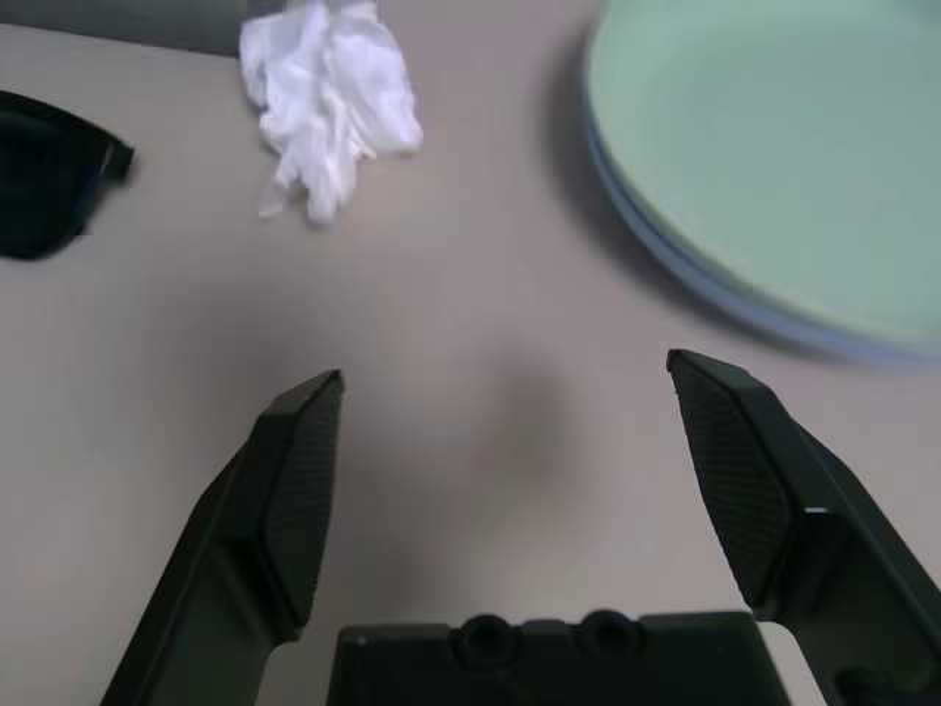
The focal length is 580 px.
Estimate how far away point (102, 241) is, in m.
0.197
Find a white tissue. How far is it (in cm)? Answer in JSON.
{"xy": [325, 74], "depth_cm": 19.9}
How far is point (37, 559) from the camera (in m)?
0.153
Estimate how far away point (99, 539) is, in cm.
15.6
